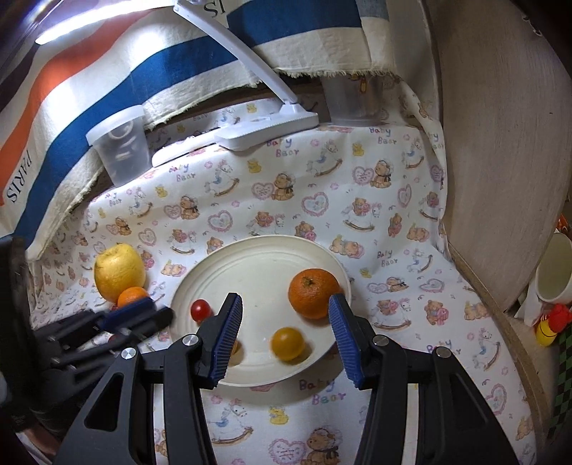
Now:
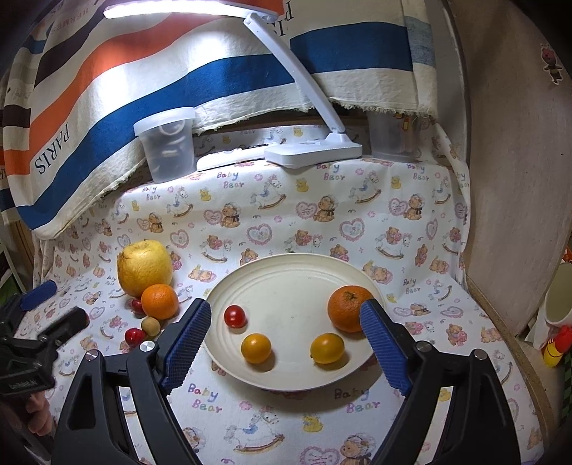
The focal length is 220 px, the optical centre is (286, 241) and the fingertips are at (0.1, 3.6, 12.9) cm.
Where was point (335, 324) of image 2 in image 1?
[297, 311]
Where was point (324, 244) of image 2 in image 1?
[287, 223]
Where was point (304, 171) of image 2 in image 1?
[254, 151]
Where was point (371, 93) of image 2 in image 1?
[316, 57]
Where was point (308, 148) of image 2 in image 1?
[255, 127]
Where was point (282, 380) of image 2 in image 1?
[248, 373]
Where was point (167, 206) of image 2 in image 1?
[129, 208]
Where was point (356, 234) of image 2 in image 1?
[320, 209]
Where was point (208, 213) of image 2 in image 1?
[167, 209]
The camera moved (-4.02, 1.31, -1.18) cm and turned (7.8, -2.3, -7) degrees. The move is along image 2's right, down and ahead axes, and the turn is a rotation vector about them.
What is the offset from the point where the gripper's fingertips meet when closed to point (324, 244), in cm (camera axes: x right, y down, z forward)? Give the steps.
Same point in image 1: (287, 223)
Lens distortion: small
Corrected for the turn = (287, 223) rotated by (-7.8, 2.3, 7) degrees = (296, 254)
Parallax in x = 296 − 324 = -28 px
Pixels from centre = 296 − 286 = 10 px
Depth = (focal length × move right − pixels from centre × move ahead) / parallax = (220 × (-4.02) − 10 × (-1.18)) / (-28) = (-884.4 − (-11.8)) / (-28) = -872.6 / (-28) = 31.2 cm
Right of the camera = (x − centre x) × depth / focal length = (324 − 286) × 31.2 / 220 = 5.4 cm
Down from the camera = (y − centre y) × depth / focal length = (244 − 241) × 31.2 / 220 = 0.4 cm
From the fingertips = (right, down, depth) − fingertips = (5.4, 0.4, 31.2) − (0.1, 3.6, 12.9) = (5.3, -3.2, 18.3) cm
Between the fingers? no
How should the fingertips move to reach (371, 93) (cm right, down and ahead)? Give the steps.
Same point in image 1: (316, 57)
Lens distortion: too large to triangulate
Depth ≈ 20.0 cm
Right of the camera ≈ 10.0 cm
Down from the camera ≈ -17.2 cm
From the fingertips = (right, down, depth) − fingertips = (10.0, -17.2, 20.0) − (0.1, 3.6, 12.9) = (9.9, -20.8, 7.1) cm
Between the fingers? no
